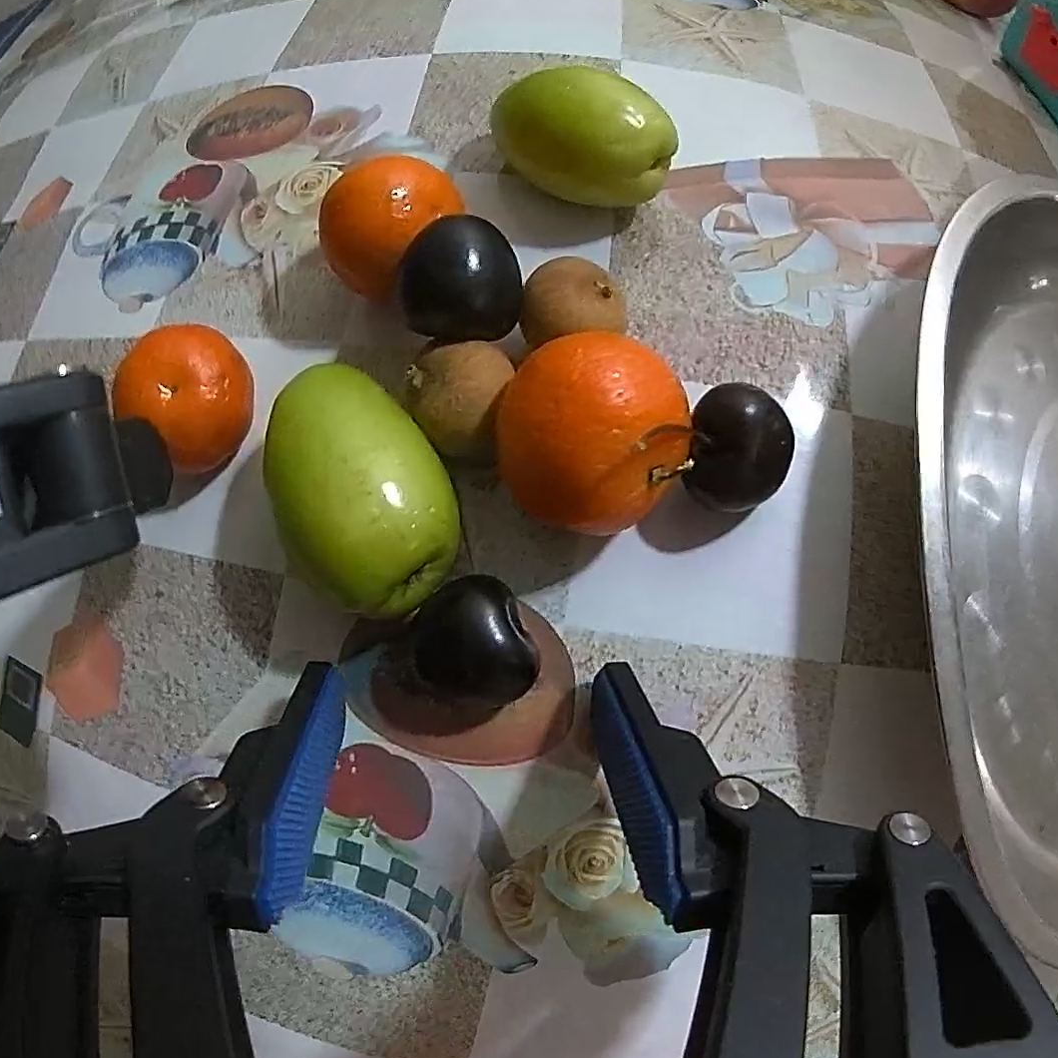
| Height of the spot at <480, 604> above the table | 18 millimeters |
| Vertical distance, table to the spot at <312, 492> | 32 millimeters |
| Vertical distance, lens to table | 137 millimeters |
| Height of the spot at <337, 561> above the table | 31 millimeters |
